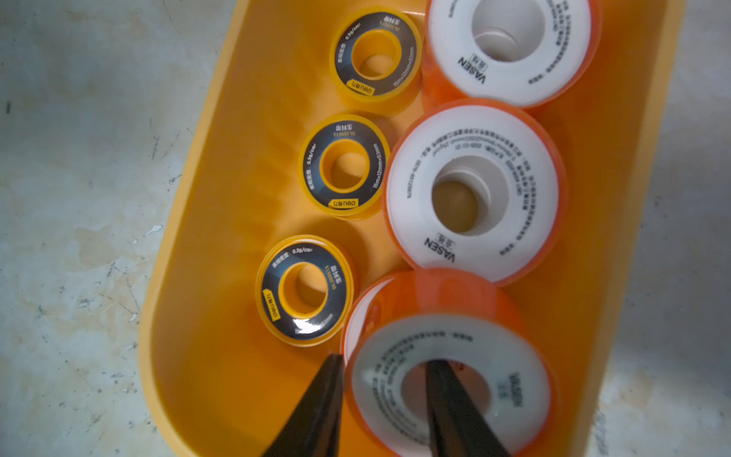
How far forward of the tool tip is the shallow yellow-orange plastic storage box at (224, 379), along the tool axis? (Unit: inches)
The shallow yellow-orange plastic storage box at (224, 379) is 0.4 in ahead.
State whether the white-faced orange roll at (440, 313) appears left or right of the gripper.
Easy: right.
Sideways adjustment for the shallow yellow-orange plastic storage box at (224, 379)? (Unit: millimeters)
68 mm left or so.
